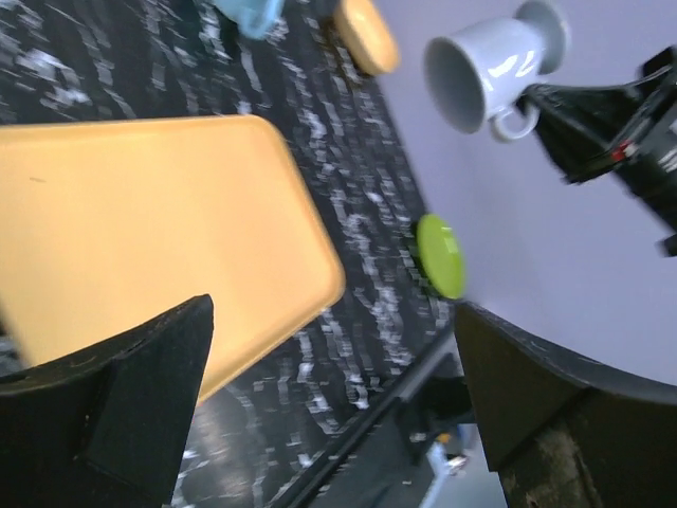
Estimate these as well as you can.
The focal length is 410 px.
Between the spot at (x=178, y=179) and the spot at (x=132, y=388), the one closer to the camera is the spot at (x=132, y=388).
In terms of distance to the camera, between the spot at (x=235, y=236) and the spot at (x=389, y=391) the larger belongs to the spot at (x=389, y=391).
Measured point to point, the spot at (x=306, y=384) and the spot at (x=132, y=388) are 333 millimeters apart.
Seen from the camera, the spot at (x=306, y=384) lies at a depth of 408 millimeters.
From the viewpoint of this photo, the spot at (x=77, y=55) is 322 millimeters away.
